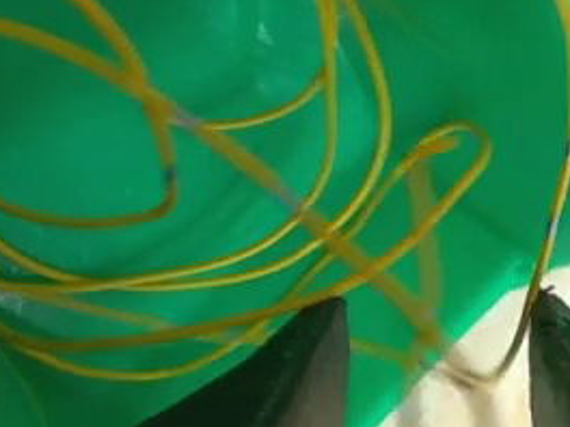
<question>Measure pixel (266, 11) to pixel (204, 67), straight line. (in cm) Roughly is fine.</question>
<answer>2 centimeters.</answer>
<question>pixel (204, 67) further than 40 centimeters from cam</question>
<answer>No.</answer>
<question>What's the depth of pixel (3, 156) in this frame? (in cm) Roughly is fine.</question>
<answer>17 centimeters.</answer>
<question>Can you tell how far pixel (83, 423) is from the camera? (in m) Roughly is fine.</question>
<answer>0.19 meters.</answer>
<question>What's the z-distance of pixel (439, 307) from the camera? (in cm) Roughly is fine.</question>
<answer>20 centimeters.</answer>
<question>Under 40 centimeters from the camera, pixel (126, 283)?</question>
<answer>Yes.</answer>
